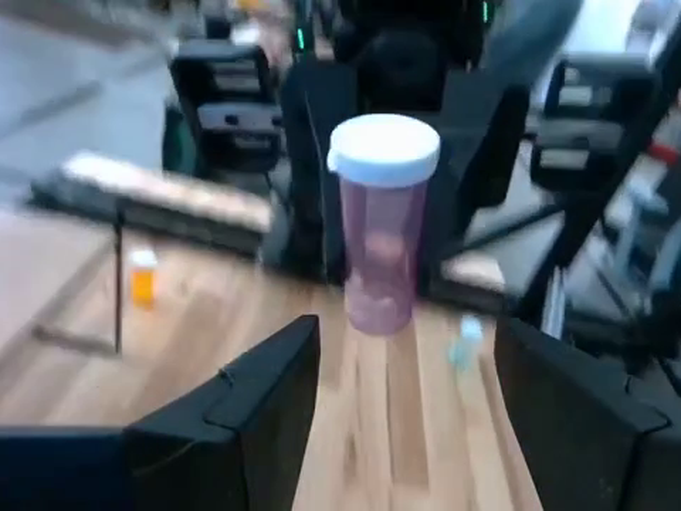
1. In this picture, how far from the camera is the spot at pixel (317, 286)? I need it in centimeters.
Roughly 67.3 centimeters.
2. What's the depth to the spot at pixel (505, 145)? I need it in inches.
Roughly 6.8 inches.
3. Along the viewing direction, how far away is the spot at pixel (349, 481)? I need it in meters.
Roughly 0.432 meters.
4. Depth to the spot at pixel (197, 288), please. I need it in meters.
Roughly 0.610 meters.
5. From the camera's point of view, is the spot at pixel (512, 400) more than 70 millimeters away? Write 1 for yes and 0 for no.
1
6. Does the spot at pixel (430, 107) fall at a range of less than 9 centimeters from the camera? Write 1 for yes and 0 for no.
0
